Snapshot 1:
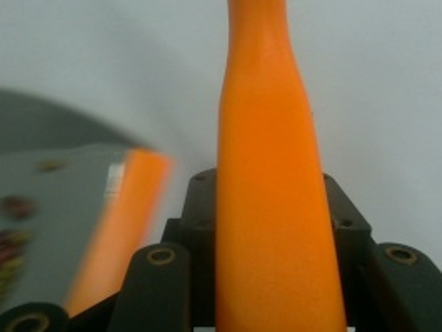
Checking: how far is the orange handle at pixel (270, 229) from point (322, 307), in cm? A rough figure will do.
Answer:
The estimated distance from point (322, 307) to the orange handle at pixel (270, 229) is 2cm.
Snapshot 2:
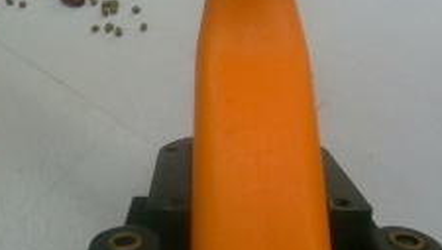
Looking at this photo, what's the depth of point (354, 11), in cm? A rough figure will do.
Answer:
Point (354, 11) lies at roughly 26cm from the camera.
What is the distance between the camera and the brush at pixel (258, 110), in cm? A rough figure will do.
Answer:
The depth of the brush at pixel (258, 110) is 8cm.
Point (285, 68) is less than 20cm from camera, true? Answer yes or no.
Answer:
Yes.
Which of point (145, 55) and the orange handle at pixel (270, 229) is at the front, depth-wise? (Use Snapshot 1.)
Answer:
Comparing point (145, 55) and the orange handle at pixel (270, 229), the smaller distance from the camera belongs to the orange handle at pixel (270, 229).
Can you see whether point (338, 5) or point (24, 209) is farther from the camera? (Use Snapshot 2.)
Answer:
Between point (24, 209) and point (338, 5), the one that lies farther from the camera is point (338, 5).
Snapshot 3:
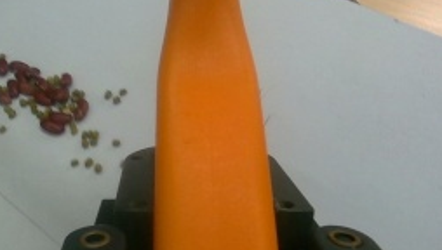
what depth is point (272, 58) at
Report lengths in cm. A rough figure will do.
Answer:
Seen from the camera, point (272, 58) lies at a depth of 29cm.
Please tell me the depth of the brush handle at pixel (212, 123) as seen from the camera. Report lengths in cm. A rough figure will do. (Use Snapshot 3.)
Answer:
The distance from the camera to the brush handle at pixel (212, 123) is 8cm.
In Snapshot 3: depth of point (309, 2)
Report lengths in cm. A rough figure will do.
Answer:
Point (309, 2) appears at a camera distance of 34cm.
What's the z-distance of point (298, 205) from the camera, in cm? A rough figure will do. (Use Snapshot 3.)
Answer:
Point (298, 205) lies at roughly 8cm from the camera.
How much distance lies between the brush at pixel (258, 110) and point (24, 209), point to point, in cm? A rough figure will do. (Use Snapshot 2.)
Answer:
A straight line from the brush at pixel (258, 110) to point (24, 209) would be 15cm long.
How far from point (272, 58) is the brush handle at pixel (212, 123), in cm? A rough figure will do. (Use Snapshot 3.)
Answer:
The brush handle at pixel (212, 123) and point (272, 58) are 22cm apart.
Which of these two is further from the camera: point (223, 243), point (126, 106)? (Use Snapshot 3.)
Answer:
Out of point (223, 243) and point (126, 106), the one further from the camera is point (126, 106).
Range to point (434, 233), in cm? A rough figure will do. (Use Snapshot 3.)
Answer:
The z-distance from the camera to point (434, 233) is 22cm.
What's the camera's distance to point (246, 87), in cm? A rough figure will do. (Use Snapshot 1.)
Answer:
Along the camera's viewing axis, point (246, 87) is 9cm out.
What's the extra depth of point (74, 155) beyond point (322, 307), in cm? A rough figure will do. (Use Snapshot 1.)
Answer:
The additional distance from the camera to point (74, 155), beyond point (322, 307), is 9cm.
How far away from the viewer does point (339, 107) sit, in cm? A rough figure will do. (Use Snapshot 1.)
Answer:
Looking through the camera, point (339, 107) is about 17cm away.
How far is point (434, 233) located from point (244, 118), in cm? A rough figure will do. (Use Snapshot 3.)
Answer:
The 3D distance between point (434, 233) and point (244, 118) comes to 18cm.
